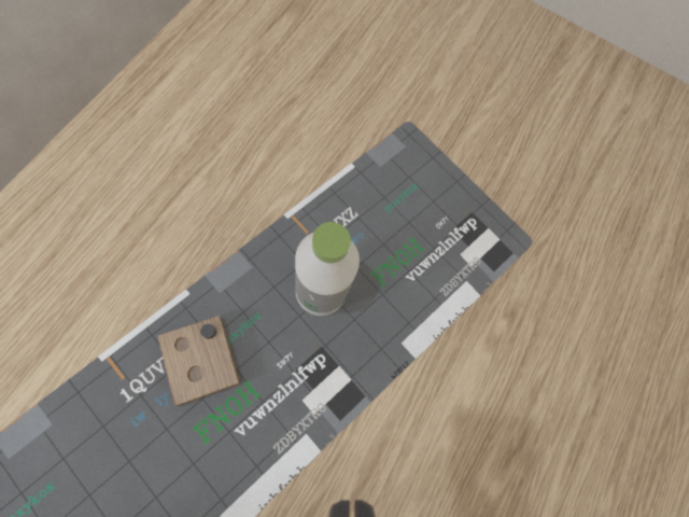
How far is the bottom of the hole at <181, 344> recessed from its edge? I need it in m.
0.006 m.
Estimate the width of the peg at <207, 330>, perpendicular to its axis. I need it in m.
0.014 m.
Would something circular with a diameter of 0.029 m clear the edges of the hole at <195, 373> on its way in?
No.
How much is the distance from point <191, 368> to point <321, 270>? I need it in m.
0.187 m.
